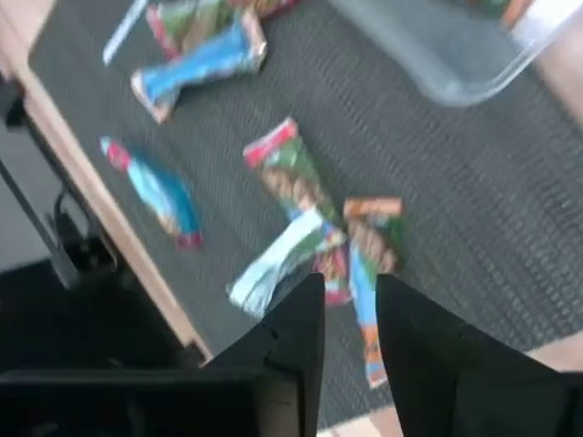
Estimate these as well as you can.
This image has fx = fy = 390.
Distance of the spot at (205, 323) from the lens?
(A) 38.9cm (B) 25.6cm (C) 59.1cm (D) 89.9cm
A
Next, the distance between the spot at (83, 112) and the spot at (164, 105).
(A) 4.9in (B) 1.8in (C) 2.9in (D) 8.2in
A
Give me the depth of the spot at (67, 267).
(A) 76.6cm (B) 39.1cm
B
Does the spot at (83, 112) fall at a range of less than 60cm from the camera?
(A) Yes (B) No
A
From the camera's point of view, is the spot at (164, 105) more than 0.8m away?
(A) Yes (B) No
B
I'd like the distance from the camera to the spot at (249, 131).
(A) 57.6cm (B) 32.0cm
B
